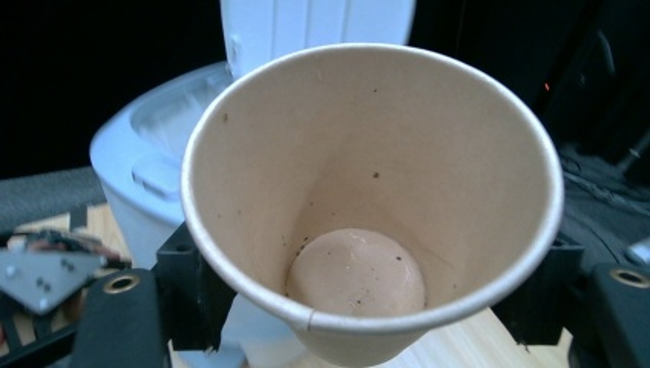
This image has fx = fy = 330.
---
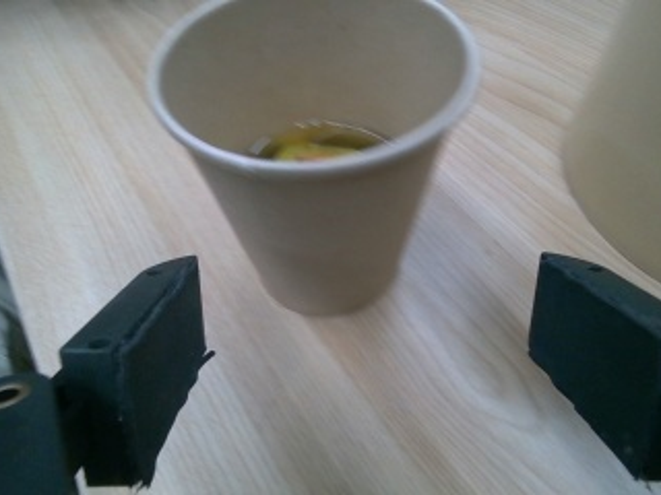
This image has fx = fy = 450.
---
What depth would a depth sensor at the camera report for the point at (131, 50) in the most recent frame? 25.1 cm
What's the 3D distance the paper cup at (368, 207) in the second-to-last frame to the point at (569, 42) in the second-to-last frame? 153.0 cm
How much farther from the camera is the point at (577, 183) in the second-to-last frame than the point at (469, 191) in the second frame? 149.6 cm
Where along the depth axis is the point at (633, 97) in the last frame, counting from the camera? 14.4 cm
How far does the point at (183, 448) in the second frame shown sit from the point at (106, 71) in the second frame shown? 20.4 cm
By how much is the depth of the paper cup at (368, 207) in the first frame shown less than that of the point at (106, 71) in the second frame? 9.1 cm
